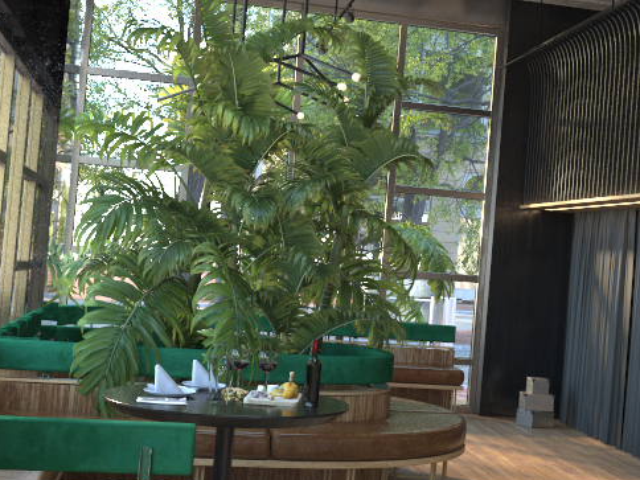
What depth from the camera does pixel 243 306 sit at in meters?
6.78

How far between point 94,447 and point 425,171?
3.70 m

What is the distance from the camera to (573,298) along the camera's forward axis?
434 inches

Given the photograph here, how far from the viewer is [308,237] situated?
7.37m

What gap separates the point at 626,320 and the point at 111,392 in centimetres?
546

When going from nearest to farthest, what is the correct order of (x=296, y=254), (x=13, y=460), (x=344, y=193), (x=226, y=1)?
(x=13, y=460), (x=296, y=254), (x=344, y=193), (x=226, y=1)

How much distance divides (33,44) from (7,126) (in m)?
0.48

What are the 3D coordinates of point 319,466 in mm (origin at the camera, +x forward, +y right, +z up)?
(6385, 5, -1216)

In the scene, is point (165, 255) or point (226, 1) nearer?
point (165, 255)

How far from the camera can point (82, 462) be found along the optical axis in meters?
3.89

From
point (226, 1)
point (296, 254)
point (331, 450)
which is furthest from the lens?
point (226, 1)

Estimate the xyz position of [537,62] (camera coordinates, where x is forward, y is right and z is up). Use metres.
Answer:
(11.07, 2.08, 1.70)

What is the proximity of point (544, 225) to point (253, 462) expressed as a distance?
226 inches

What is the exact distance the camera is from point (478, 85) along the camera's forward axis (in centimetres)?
1146

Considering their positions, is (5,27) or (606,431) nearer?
(5,27)

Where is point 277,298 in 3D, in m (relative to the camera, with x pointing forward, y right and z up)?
(7.23, -0.25, -0.35)

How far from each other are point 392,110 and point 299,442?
557 cm

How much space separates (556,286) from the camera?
445 inches

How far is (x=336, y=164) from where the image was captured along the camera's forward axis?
25.1ft

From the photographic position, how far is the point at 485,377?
11223mm

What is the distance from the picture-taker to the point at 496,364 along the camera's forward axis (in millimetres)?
11238

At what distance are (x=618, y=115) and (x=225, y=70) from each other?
10.8 ft

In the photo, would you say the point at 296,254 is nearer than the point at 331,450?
No
